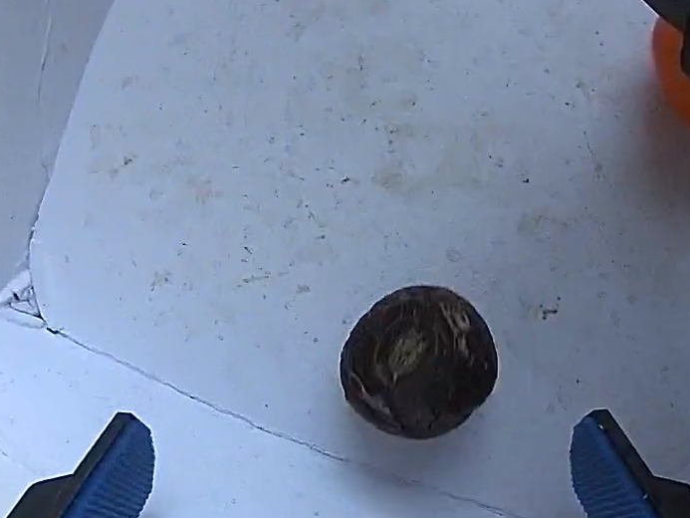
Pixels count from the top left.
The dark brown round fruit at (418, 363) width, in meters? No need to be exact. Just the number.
0.04
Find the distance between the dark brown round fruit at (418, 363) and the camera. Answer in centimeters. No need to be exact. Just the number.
14
